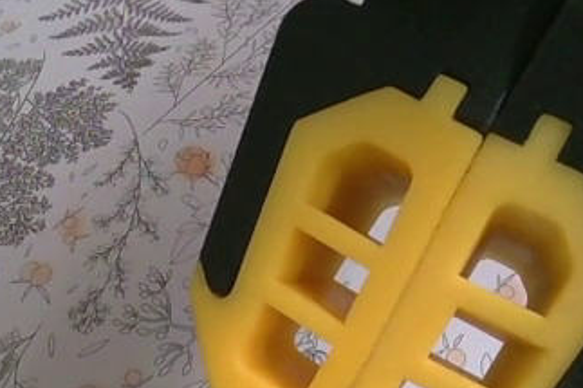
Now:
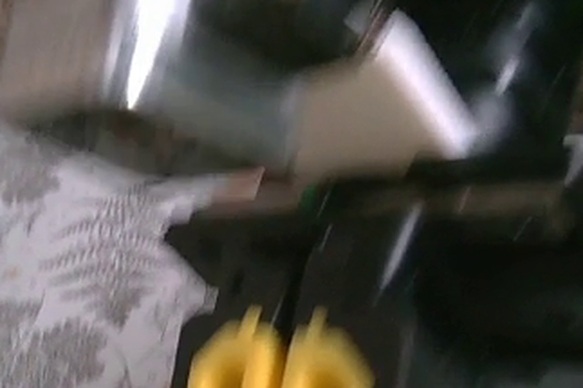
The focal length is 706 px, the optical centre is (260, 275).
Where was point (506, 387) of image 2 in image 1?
moved
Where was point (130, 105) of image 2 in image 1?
moved
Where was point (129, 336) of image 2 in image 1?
[138, 100]
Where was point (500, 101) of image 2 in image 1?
out of view
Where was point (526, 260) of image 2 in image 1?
moved
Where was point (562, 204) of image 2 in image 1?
moved
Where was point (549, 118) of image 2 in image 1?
moved
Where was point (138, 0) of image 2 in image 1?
out of view
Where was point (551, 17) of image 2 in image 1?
out of view
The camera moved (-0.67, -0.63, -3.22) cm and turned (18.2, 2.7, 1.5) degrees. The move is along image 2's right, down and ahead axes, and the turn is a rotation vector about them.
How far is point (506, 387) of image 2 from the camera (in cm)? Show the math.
In image 1: it moved, so can't triangulate
Depth ≈ 15.7 cm
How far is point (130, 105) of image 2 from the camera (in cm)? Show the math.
In image 1: it moved, so can't triangulate
Depth ≈ 10.0 cm
